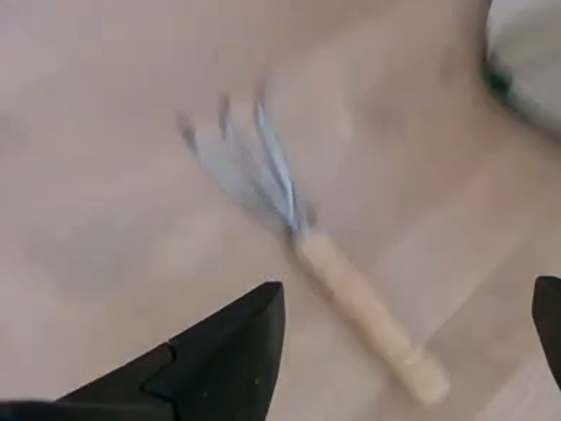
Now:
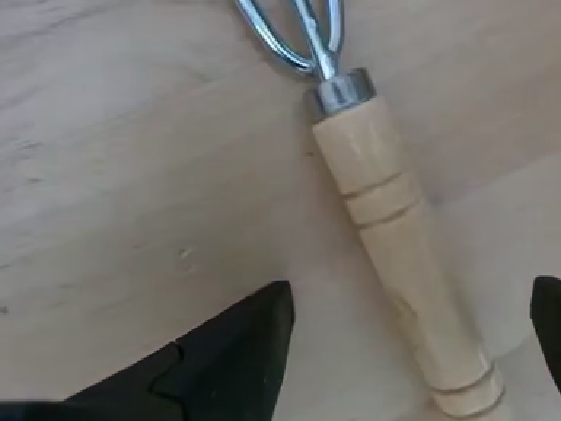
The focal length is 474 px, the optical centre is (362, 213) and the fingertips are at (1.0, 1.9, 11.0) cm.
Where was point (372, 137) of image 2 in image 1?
[324, 246]
